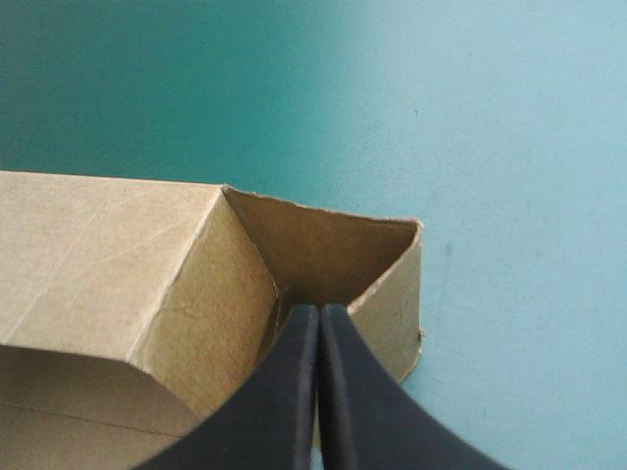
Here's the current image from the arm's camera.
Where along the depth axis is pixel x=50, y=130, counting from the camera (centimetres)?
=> 53.1 centimetres
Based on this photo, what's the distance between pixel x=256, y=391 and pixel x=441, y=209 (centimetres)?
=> 35.8 centimetres
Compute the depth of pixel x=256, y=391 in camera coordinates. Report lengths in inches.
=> 3.1 inches
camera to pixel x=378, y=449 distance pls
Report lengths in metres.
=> 0.063 metres
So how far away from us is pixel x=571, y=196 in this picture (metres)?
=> 0.402 metres
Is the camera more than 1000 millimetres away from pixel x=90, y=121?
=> No
